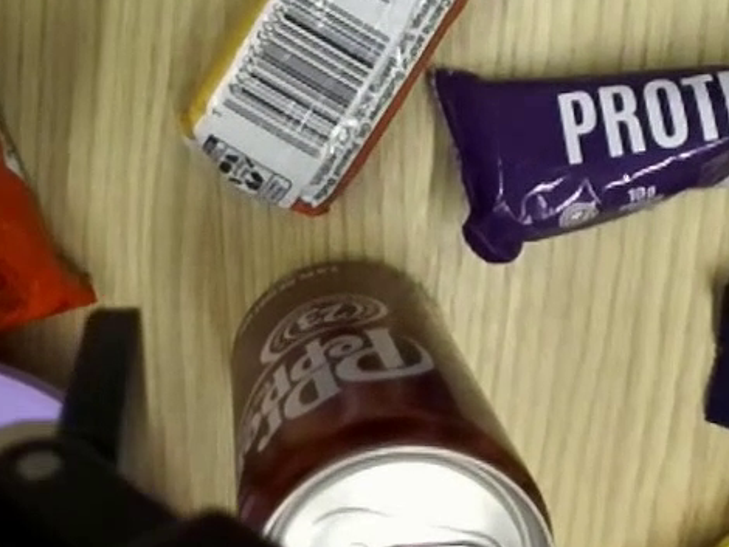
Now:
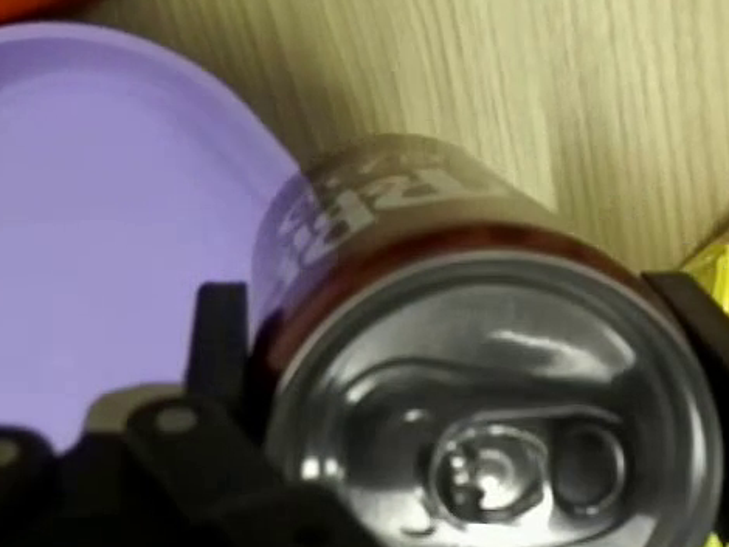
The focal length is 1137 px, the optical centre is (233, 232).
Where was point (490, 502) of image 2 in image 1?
out of view
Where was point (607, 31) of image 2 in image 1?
hidden
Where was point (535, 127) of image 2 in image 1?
hidden
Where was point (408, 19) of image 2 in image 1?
hidden
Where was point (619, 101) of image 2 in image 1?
hidden
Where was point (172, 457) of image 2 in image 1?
on the gripper
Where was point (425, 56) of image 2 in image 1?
hidden
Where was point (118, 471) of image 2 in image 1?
on the gripper
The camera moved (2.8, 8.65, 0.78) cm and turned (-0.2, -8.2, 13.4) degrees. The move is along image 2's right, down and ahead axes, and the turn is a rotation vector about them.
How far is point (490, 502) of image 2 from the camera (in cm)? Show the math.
In image 1: out of view, so can't triangulate
Depth: about 13.5 cm
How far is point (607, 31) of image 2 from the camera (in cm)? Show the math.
In image 1: hidden, so can't triangulate
Depth: about 28.3 cm
